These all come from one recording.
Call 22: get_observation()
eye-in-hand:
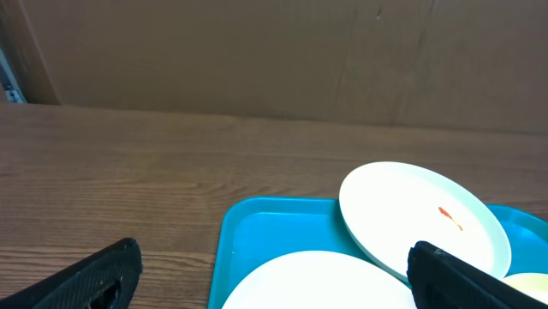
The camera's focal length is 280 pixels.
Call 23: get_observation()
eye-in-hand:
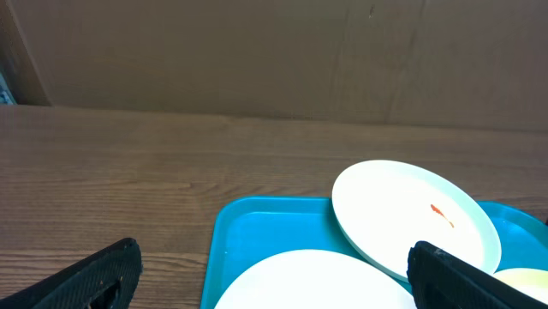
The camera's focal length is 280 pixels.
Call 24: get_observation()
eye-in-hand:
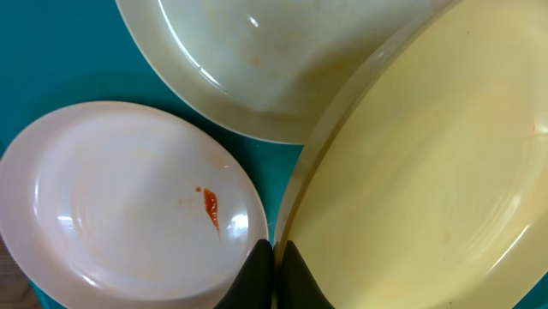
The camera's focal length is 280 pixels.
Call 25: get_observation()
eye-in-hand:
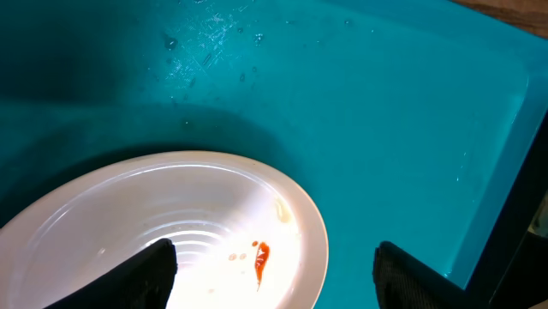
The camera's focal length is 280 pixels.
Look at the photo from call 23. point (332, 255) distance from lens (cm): 27
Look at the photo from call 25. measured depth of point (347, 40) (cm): 16
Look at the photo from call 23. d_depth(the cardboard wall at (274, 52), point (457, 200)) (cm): 20
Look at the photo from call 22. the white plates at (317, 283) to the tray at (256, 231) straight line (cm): 9
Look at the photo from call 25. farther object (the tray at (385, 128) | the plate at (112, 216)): tray
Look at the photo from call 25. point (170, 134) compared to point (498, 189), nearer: point (170, 134)
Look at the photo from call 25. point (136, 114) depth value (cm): 13
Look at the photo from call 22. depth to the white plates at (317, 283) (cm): 26
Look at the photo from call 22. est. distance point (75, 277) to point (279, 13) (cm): 54
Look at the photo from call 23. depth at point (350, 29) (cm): 53
